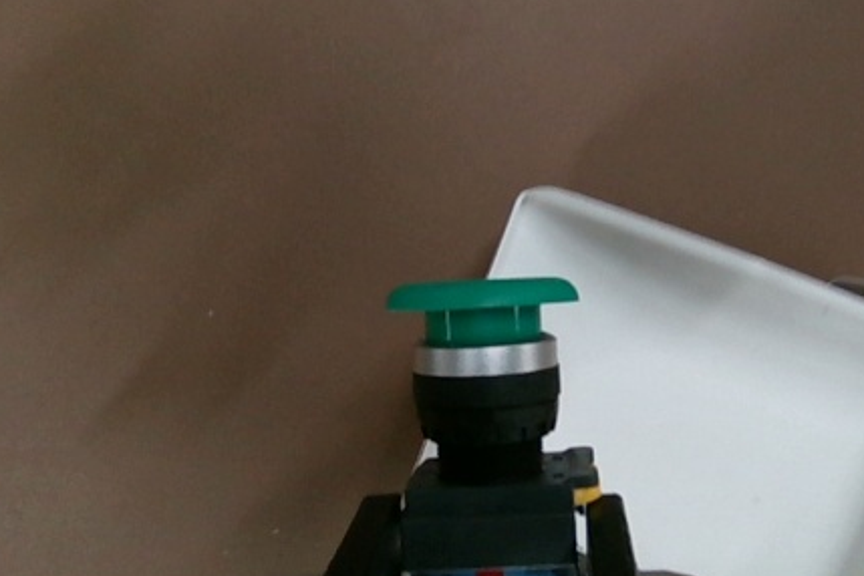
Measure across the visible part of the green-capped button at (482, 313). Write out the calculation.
True size ≈ 1.2 cm
Edges: (481, 281), (484, 346)
Size in pixels = √((484 − 481)² + (346 − 281)²) = 65 px
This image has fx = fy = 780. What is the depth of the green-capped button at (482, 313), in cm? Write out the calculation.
Depth = focal length × true size / size in pixels = 780 × 1.2 / 65 = 14.4 cm
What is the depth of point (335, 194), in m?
0.360
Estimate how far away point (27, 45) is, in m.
0.336
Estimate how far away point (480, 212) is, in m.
0.371
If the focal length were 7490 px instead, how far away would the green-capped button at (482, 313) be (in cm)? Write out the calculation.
Depth = focal length × true size / size in pixels = 7490 × 1.2 / 65 = 138.3 cm
